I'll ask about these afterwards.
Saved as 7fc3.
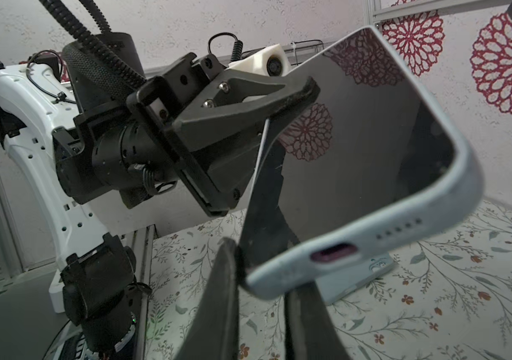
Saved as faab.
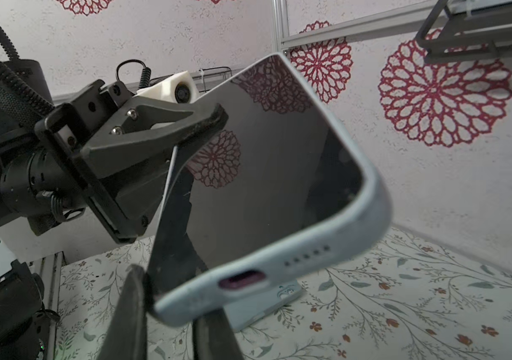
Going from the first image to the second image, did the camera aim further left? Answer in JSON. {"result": "no"}
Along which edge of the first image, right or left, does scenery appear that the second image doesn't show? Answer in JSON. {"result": "left"}
